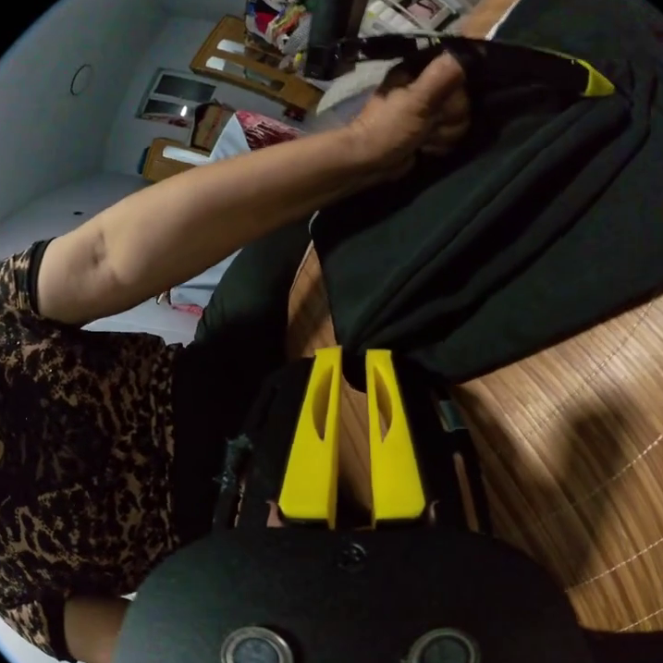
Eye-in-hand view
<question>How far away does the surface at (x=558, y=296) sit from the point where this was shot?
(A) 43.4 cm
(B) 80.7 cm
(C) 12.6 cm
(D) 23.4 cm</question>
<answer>C</answer>
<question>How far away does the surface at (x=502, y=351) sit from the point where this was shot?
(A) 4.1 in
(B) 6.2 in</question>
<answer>B</answer>
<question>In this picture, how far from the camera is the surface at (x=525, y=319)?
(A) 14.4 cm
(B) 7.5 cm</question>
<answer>A</answer>
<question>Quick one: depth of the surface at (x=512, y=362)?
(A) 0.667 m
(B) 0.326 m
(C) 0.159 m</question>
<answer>C</answer>
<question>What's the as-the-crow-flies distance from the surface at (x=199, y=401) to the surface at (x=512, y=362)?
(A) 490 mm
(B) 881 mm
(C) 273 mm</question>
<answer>A</answer>
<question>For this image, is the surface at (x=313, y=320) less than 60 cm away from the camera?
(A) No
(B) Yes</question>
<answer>B</answer>
